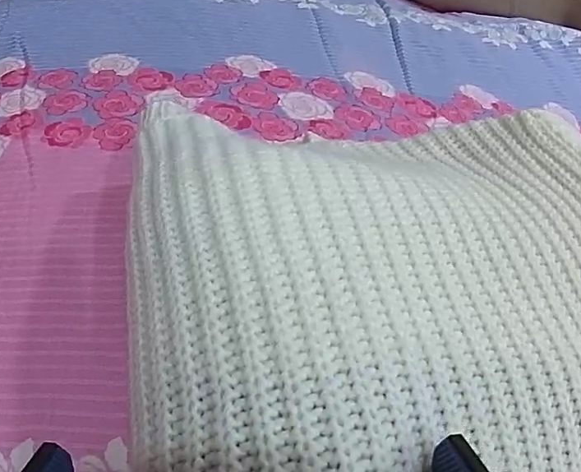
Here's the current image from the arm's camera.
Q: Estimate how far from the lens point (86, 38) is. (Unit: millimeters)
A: That's 375 mm.
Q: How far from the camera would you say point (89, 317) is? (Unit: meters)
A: Roughly 0.201 m.
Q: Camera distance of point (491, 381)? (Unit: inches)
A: 5.1 in from the camera.
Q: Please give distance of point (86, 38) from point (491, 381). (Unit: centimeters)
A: ~39.0 cm
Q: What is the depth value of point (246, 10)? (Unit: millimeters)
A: It's about 438 mm away.
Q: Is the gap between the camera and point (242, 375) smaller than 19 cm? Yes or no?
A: Yes.
